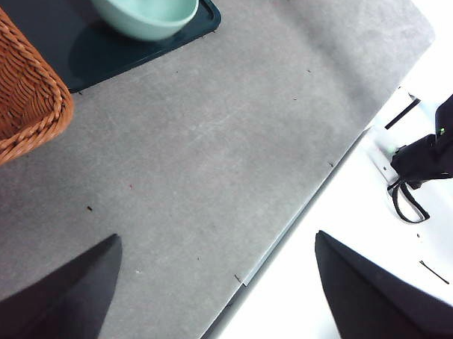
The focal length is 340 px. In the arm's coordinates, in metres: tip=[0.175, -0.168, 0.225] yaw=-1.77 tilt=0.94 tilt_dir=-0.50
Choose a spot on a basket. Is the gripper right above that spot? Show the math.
Basket: at (23, 101)
Going straight down, the gripper lands at: (129, 309)
Error right in the picture ≈ -0.115 m
Error up in the picture ≈ 0.152 m
Picture right, in the arm's axes = (cos(yaw), sin(yaw)) = (cos(-1.77), sin(-1.77)) = (-0.198, -0.980)
Picture up, in the arm's axes = (-sin(yaw), cos(yaw)) = (0.980, -0.198)
Move = error right × picture right + error up × picture up = -0.115 × (-0.198, -0.980) + 0.152 × (0.980, -0.198) = (0.172, 0.083) m
New position = tip + move = (0.175, -0.168) + (0.172, 0.083) = (0.347, -0.085) m
Length of the move = √(0.172² + 0.083²) = 0.191 m
Lined up (within 0.02 m)? 0.191 ≥ 0.02, so no
